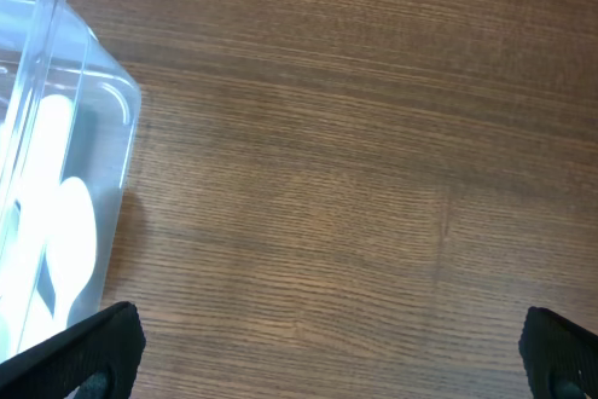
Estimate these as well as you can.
Q1. Which way to the white utensil at (73,233) from the tool tip, left or right? Use a full sentence.
A1. The white utensil at (73,233) is positioned to the gripper's left.

Q2. Lateral offset direction of the container at (29,59) relative to the TCP: left or right? Use a full sentence.
A2. Aligning the TCP with the container at (29,59) requires a shift to the left.

Q3. What's the depth to the container at (29,59)? Roughly is fine. Use a full sentence.
A3. Looking through the camera, the container at (29,59) is about 131 millimetres away.

